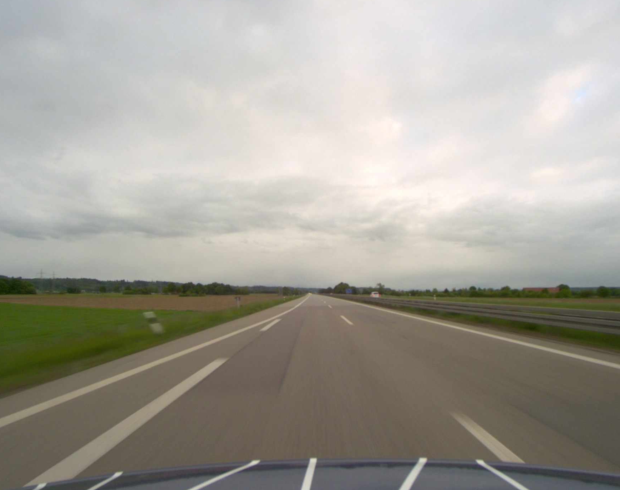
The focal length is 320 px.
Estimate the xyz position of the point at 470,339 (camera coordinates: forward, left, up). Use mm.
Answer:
(10430, -5369, -3144)

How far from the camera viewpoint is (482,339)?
33.4 ft

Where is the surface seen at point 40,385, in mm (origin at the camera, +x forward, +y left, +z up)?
(6102, 5310, -2753)

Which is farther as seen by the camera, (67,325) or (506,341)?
(67,325)

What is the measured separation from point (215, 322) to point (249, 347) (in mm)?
8409

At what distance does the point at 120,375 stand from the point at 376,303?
3294cm

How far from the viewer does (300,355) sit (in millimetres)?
8352

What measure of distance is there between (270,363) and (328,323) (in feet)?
31.3

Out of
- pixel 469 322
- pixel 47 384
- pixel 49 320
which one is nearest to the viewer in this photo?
pixel 47 384

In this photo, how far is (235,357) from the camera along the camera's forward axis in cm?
831

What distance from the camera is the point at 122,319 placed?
105 ft

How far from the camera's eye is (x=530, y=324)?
10282 millimetres

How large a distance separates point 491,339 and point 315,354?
6045 millimetres

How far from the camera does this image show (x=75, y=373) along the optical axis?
7017 mm

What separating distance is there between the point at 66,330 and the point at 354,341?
80.6 ft

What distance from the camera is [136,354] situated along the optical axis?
906cm

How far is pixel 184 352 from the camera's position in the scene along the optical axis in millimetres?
9322

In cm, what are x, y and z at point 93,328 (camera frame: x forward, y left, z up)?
(2474, 1684, -653)

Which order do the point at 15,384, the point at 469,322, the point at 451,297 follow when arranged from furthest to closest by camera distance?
the point at 451,297 → the point at 469,322 → the point at 15,384

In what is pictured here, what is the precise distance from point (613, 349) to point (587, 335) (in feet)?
1.95

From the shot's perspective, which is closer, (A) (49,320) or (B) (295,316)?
(B) (295,316)

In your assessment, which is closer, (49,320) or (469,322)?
(469,322)

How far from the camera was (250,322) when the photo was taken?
18.4 metres
